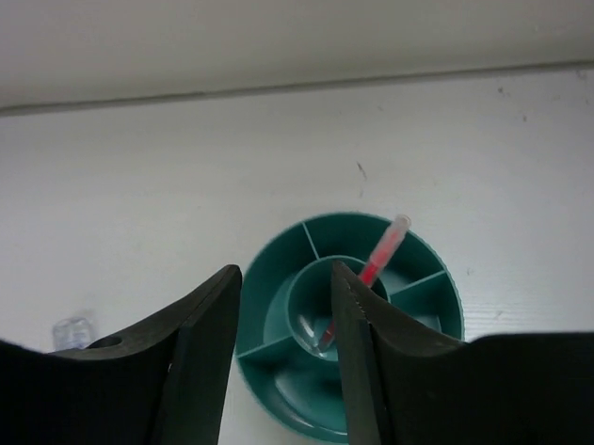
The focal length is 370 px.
**Pixel <212, 234> or pixel <250, 397>: which one is nearer the camera? Tell me briefly.**
Between pixel <250, 397> and pixel <212, 234>, the nearer to the camera turns out to be pixel <250, 397>.

**Which is farther away in this picture, pixel <552, 286> or pixel <168, 24>? Tell me briefly.**
Given pixel <552, 286> and pixel <168, 24>, the farther one from the lens is pixel <168, 24>.

**Which one's further back, pixel <245, 92> or pixel <579, 147>? Tell me briefly.**
Depth comparison of pixel <245, 92> and pixel <579, 147>: the farther is pixel <245, 92>.

**how far is it pixel <245, 92> to pixel <250, 397>
Tell me briefly.**
Measured in 3D, the distance from pixel <245, 92> to pixel <250, 397> is 363 mm.

**Pixel <32, 210>: less than 800 mm from camera? (Y/N)**
Y

